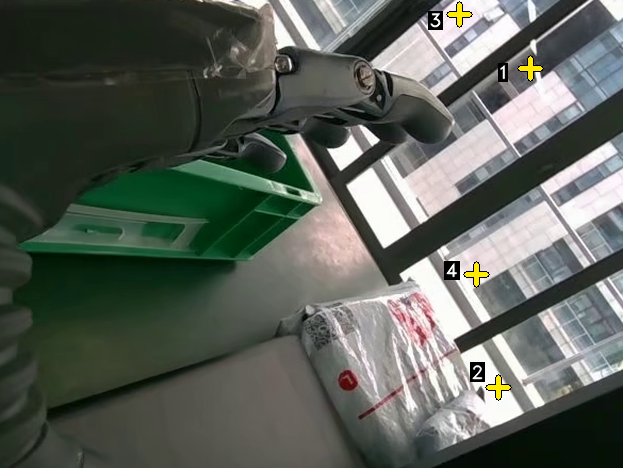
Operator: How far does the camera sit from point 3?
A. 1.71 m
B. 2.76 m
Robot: B. 2.76 m
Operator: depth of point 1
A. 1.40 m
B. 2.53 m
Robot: B. 2.53 m
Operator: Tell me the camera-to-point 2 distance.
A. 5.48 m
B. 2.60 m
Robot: B. 2.60 m
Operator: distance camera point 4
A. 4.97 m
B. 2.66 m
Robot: B. 2.66 m
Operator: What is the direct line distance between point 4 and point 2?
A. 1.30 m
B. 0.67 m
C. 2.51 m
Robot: B. 0.67 m
